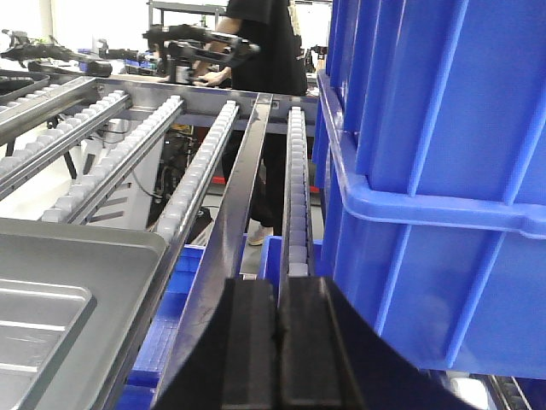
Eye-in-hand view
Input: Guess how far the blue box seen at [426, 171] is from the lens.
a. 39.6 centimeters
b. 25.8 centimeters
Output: b
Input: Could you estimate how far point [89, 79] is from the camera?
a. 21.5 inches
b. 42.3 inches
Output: b
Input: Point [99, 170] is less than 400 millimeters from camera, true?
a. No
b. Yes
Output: a
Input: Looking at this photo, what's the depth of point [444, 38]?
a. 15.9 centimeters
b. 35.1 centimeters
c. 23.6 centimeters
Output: c
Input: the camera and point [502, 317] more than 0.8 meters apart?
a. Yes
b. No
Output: b
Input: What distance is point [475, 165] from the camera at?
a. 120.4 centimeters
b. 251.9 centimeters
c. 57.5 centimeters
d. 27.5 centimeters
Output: d
